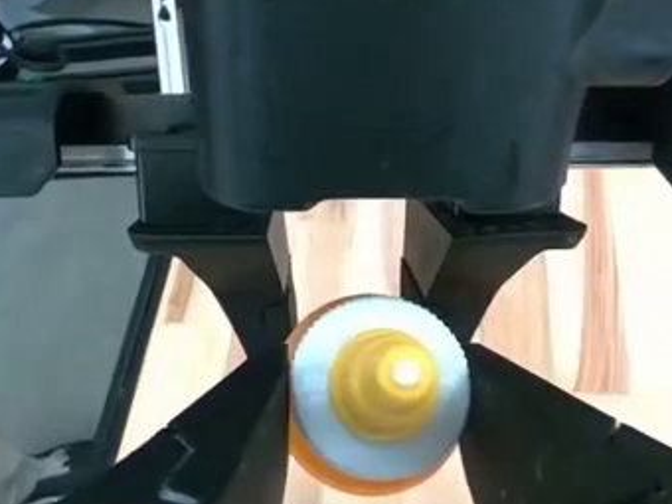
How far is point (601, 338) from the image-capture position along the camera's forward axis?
0.40 m

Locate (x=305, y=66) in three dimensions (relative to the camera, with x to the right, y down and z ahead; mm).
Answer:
(-3, -20, 70)

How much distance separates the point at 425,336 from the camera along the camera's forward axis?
0.09 meters

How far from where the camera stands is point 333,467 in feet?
0.31

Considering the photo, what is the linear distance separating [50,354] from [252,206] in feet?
5.21

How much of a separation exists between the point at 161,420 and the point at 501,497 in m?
0.37

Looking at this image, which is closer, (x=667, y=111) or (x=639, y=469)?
(x=639, y=469)

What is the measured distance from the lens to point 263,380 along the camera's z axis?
8.9 centimetres

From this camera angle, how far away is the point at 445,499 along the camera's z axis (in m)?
0.36

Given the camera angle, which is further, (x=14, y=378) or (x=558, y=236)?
(x=14, y=378)

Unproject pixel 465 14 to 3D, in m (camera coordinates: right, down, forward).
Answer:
(0.013, -0.025, 0.068)

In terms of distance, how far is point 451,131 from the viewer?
7.3 cm

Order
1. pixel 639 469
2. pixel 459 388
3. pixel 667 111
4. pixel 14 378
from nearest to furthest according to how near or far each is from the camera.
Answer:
pixel 639 469, pixel 459 388, pixel 667 111, pixel 14 378

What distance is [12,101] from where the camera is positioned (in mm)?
123

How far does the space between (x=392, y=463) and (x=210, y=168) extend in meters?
0.05

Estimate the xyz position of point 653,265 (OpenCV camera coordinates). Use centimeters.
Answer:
(20.3, 0.9, 41.4)

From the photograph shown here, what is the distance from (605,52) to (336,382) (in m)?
0.05

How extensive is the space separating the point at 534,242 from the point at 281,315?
0.190ft

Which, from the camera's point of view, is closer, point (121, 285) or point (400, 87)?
point (400, 87)

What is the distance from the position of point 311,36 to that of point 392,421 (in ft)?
0.17

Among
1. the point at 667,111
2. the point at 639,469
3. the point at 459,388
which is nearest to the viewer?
the point at 639,469

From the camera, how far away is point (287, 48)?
69 mm

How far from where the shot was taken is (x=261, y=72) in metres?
0.07
